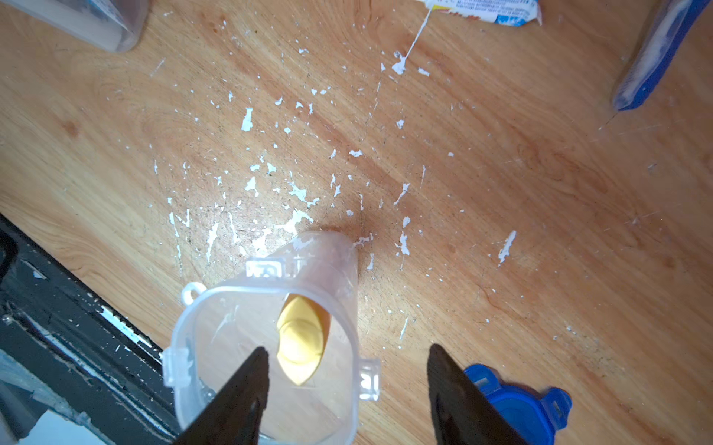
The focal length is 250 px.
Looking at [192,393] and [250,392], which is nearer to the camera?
[250,392]

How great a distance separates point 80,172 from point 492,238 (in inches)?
15.48

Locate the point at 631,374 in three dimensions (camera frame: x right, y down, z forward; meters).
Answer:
(0.256, 0.133, 0.226)

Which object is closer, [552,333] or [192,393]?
[192,393]

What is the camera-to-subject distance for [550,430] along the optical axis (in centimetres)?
22.9

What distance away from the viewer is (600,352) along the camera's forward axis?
226mm

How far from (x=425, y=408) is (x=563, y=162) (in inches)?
9.62

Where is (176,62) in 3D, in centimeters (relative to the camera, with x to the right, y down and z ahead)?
(-15.5, -12.9, 22.4)

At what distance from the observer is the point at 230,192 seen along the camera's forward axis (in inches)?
9.20

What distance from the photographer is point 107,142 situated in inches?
9.33

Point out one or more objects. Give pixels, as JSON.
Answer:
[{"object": "clear cup", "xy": [327, 254]}]

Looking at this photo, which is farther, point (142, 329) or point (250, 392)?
point (142, 329)

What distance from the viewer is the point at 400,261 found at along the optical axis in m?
0.229

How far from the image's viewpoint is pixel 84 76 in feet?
0.759

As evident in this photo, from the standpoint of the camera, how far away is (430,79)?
0.688 feet

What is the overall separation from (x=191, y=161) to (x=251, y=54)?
0.106m

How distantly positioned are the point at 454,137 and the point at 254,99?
0.178m

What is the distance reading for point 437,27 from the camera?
205 millimetres
